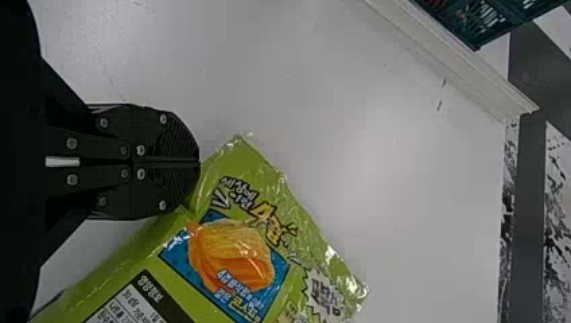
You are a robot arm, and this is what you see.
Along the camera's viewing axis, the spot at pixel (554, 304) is 173.3cm out.
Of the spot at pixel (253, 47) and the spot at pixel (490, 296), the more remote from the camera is the spot at pixel (490, 296).
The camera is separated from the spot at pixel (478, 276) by 34.0cm.
